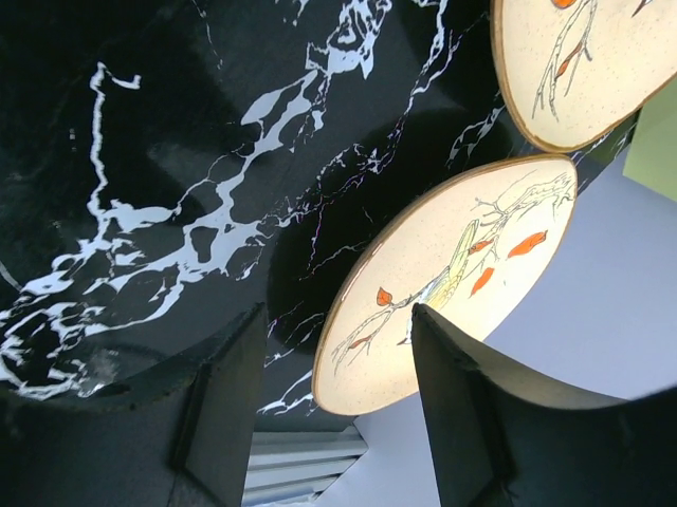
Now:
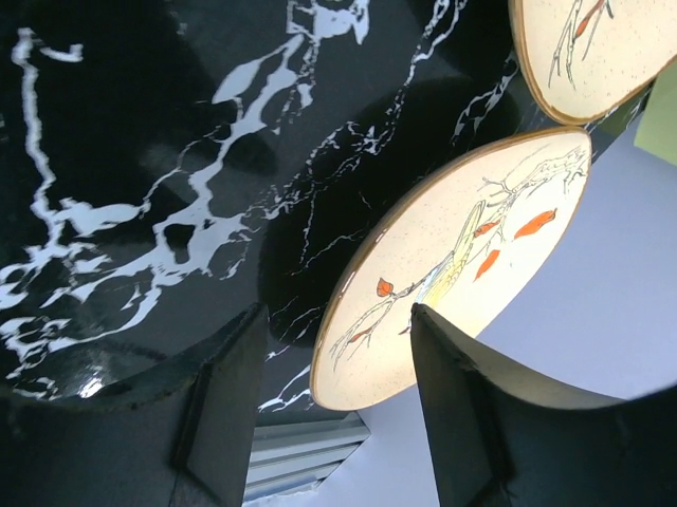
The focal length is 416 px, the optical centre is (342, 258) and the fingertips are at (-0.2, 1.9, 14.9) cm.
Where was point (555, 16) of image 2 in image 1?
[537, 59]
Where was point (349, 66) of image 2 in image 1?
[356, 96]
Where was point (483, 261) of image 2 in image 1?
[478, 278]
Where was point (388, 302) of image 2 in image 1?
[387, 312]
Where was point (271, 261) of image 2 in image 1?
[281, 266]
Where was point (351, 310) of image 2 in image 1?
[352, 316]
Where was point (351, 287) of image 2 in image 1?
[352, 294]
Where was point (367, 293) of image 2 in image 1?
[367, 301]
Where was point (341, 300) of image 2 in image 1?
[342, 306]
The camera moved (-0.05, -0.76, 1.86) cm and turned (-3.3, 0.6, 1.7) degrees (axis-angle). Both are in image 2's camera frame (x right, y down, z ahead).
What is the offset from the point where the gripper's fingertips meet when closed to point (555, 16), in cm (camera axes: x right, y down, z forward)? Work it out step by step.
Match in image 1: (537, 59)
Lens distortion: small
Corrected for the turn = (537, 59) rotated by (3.3, -0.6, -1.7) degrees = (531, 24)
Shift in x = 531 - 555 = -24 px
Pixels from centre = 531 - 342 = 189 px
Depth = (focal length * move right - pixels from centre * move ahead) / shift = (416 * (-0.05) - 189 * 1.86) / (-24) = (-20.8 - 351.54) / (-24) = -372.34 / (-24) = 15.5 cm
Right of the camera: about 8.1 cm
Down from the camera: about -9.2 cm
From the fingertips = (right, down, depth) - fingertips = (8.1, -9.2, 15.5) - (-0.2, 1.9, 14.9) = (8.3, -11.1, 0.6) cm
Between the fingers? no
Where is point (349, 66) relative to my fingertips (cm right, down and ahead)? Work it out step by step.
Match in image 1: (356, 96)
Lens distortion: small
Corrected for the turn = (356, 96) rotated by (3.3, -0.6, -1.7) degrees = (347, 67)
Shift in x = 347 - 349 = -2 px, too small to triangulate
Depth by eye: about 13.1 cm
Right of the camera = (x - centre x) * depth / focal length = (349 - 342) * 13.1 / 416 = 0.2 cm
Down from the camera = (y - centre y) * depth / focal length = (66 - 258) * 13.1 / 416 = -6.0 cm
From the fingertips = (right, down, depth) - fingertips = (0.2, -6.0, 13.1) - (-0.2, 1.9, 14.9) = (0.4, -7.9, -1.8) cm
Between the fingers? no
